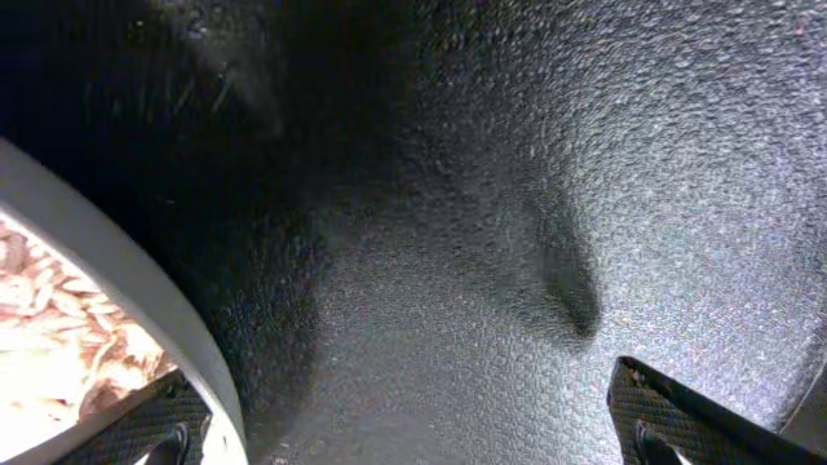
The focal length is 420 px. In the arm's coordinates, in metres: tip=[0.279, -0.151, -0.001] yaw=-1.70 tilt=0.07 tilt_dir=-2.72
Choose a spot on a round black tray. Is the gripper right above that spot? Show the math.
Round black tray: pixel (518, 194)
Going straight down, the gripper lands at: (409, 357)
Gap right in the picture ≈ 0.021 m
Gap up in the picture ≈ 0.043 m
Picture right, in the arm's axes = (cos(yaw), sin(yaw)) = (cos(-1.70), sin(-1.70)) = (-0.129, -0.992)
Picture up, in the arm's axes = (-sin(yaw), cos(yaw)) = (0.992, -0.129)
Move = gap right × picture right + gap up × picture up = 0.021 × (-0.129, -0.992) + 0.043 × (0.992, -0.129) = (0.040, -0.026) m
New position = tip + move = (0.279, -0.151) + (0.040, -0.026) = (0.319, -0.177) m
Length of the move = √(0.040² + (-0.026)²) = 0.048 m
Lined up (within 0.02 m)? 0.048 ≥ 0.02, so no
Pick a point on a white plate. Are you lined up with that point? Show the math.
White plate: pixel (142, 297)
Going straight down, the gripper lands at: (409, 357)
Gap right in the picture ≈ -0.045 m
Gap up in the picture ≈ 0.033 m
Picture right, in the arm's axes = (cos(yaw), sin(yaw)) = (cos(-1.70), sin(-1.70)) = (-0.129, -0.992)
Picture up, in the arm's axes = (-sin(yaw), cos(yaw)) = (0.992, -0.129)
Move = gap right × picture right + gap up × picture up = -0.045 × (-0.129, -0.992) + 0.033 × (0.992, -0.129) = (0.039, 0.040) m
New position = tip + move = (0.279, -0.151) + (0.039, 0.040) = (0.318, -0.111) m
Length of the move = √(0.039² + 0.040²) = 0.056 m
Lined up (within 0.02 m)? 0.056 ≥ 0.02, so no
